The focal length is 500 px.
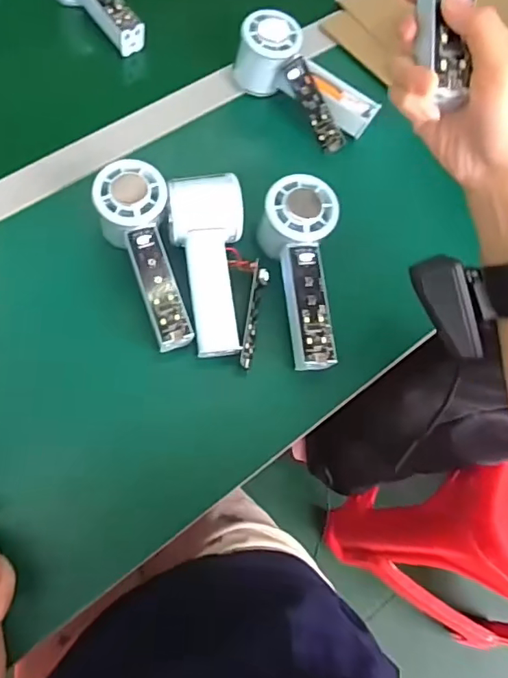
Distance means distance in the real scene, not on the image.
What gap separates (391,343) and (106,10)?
0.435 metres

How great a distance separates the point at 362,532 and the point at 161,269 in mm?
770

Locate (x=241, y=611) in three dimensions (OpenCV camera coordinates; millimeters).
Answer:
(-16, 227, 450)

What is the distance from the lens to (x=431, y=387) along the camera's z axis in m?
0.704

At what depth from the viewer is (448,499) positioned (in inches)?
30.98

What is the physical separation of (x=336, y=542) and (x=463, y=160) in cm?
87.5

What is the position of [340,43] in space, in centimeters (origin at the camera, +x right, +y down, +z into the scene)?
(9.3, -33.3, 54.5)

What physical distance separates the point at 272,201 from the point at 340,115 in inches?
5.78

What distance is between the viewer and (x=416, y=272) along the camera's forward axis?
36.6 centimetres

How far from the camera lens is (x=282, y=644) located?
422 millimetres

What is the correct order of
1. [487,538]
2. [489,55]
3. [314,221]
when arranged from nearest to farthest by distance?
[489,55], [314,221], [487,538]

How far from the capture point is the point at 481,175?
1.090 feet

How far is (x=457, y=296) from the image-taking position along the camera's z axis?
0.356 meters

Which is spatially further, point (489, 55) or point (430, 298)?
point (430, 298)

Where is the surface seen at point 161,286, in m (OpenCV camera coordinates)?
(-0.074, -0.043, 0.378)

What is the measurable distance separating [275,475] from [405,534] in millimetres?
297

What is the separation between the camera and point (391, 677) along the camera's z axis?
17.93 inches

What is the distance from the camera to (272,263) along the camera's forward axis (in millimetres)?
431

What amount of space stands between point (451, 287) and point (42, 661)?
49.9cm

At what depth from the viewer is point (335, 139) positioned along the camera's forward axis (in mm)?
479

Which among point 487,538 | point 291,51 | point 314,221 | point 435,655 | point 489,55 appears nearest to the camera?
point 489,55

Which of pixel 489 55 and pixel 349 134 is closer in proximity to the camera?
pixel 489 55

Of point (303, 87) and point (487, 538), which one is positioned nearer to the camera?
point (303, 87)
